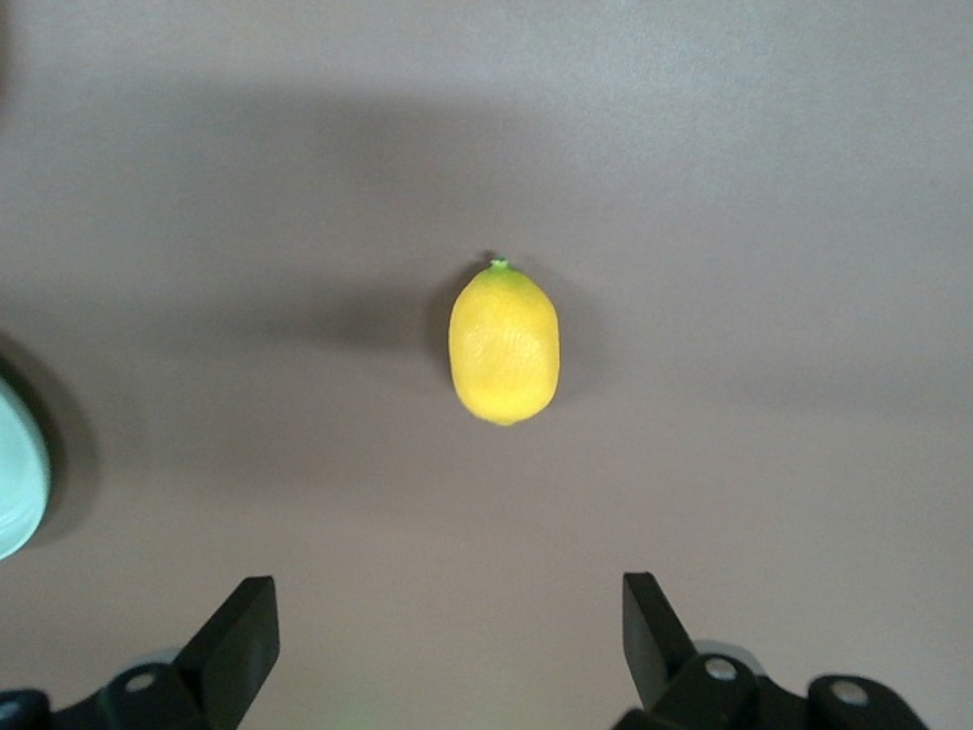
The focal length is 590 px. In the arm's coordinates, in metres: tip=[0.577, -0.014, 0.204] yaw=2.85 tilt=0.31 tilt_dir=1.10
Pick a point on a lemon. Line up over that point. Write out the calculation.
Lemon: pixel (502, 342)
Going straight down, the gripper lands at: (481, 367)
Gap right in the image ≈ 0.011 m
Gap up in the image ≈ 0.014 m
Image right, in the arm's axes = (cos(yaw), sin(yaw)) = (cos(2.85), sin(2.85)) = (-0.958, 0.287)
Image up, in the arm's axes = (-sin(yaw), cos(yaw)) = (-0.287, -0.958)
Move = gap right × image right + gap up × image up = 0.011 × (-0.958, 0.287) + 0.014 × (-0.287, -0.958) = (-0.015, -0.010) m
Goal = tip + move = (0.577, -0.014) + (-0.015, -0.010) = (0.562, -0.024) m
Distance to move = √((-0.015)² + (-0.010)²) = 0.018 m
Lined up before moving (within 0.02 m)? 0.018 < 0.02, so yes
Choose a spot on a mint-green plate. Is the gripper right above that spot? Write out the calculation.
Mint-green plate: pixel (19, 470)
Going straight down, the gripper lands at: (481, 367)
Gap right in the image ≈ -0.316 m
Gap up in the image ≈ -0.099 m
Image right, in the arm's axes = (cos(yaw), sin(yaw)) = (cos(2.85), sin(2.85)) = (-0.958, 0.287)
Image up, in the arm's axes = (-sin(yaw), cos(yaw)) = (-0.287, -0.958)
Move = gap right × image right + gap up × image up = -0.316 × (-0.958, 0.287) + (-0.099) × (-0.287, -0.958) = (0.331, 0.004) m
Goal = tip + move = (0.577, -0.014) + (0.331, 0.004) = (0.908, -0.010) m
Distance to move = √(0.331² + 0.004²) = 0.331 m
Lined up (within 0.02 m)? 0.331 ≥ 0.02, so no
